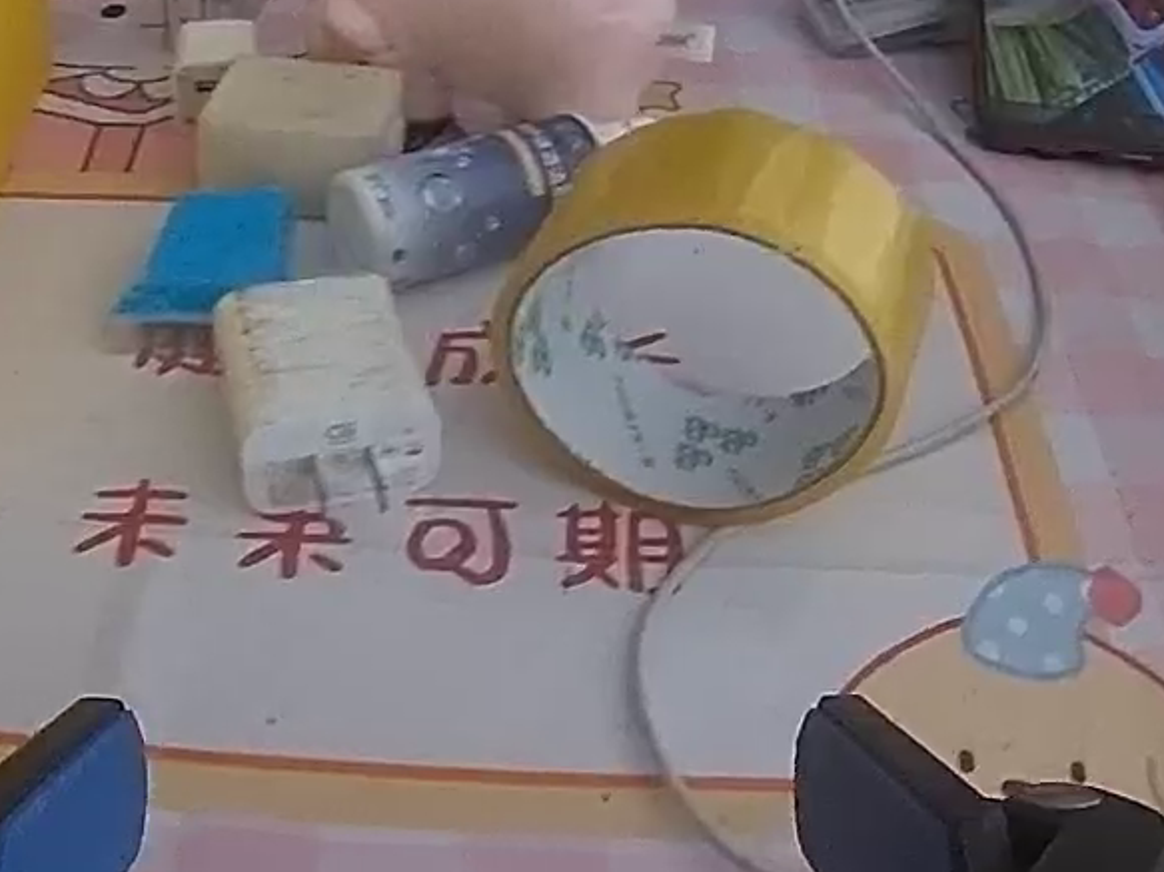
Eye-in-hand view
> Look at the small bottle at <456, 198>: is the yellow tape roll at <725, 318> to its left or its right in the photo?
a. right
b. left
a
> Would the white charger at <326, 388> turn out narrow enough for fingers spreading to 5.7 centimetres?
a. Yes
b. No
a
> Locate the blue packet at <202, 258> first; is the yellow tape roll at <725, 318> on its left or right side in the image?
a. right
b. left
a
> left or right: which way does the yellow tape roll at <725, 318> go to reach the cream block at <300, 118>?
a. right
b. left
b
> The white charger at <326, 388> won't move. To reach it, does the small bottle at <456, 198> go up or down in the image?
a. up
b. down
b
